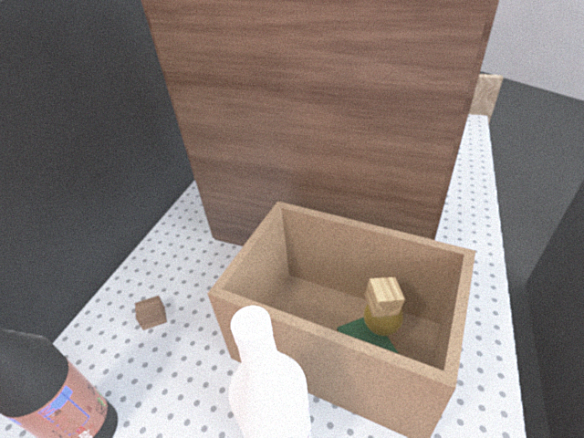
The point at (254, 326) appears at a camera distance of 279 millimeters.
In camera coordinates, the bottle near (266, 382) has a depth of 314 millimeters.
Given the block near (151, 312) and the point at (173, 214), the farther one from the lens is the point at (173, 214).
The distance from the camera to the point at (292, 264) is 671 millimeters.
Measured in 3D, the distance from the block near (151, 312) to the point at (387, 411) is 398 millimeters.
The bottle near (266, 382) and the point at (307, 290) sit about 357 millimeters from each other.
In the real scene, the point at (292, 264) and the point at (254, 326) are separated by 393 millimeters, point to point.
